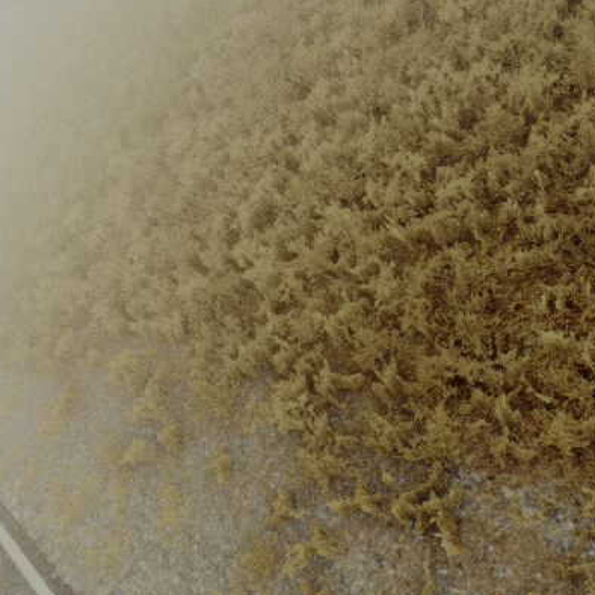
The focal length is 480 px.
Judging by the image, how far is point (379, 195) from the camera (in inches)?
238

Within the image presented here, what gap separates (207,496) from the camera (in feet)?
17.8

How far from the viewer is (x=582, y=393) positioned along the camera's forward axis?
14.2 feet

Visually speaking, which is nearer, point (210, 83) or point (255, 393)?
point (255, 393)

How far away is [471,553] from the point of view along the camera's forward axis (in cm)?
397

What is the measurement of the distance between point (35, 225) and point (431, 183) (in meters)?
9.67

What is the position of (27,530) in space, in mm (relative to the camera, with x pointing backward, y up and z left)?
(-6693, -3577, 4125)

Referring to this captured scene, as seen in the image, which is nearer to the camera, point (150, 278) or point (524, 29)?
point (524, 29)

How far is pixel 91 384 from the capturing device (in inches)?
300

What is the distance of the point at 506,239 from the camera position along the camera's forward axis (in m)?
5.35

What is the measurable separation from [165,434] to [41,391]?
3907 millimetres

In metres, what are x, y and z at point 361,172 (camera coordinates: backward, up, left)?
(-6.61, 1.61, -0.78)

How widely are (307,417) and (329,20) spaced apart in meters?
7.23

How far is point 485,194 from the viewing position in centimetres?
567

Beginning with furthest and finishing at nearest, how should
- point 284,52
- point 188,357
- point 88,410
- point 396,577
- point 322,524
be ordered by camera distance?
point 284,52, point 88,410, point 188,357, point 322,524, point 396,577

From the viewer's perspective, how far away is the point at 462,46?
6863 millimetres

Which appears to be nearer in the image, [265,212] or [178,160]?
[265,212]

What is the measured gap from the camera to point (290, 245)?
6471 mm

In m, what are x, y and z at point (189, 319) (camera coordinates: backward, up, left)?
(-6.74, -0.32, 1.57)

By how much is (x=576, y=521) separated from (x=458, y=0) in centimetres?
615

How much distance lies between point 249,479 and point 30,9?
28.3 metres

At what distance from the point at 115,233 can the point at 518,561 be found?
8.73 metres

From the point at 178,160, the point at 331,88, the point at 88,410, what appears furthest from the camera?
the point at 178,160
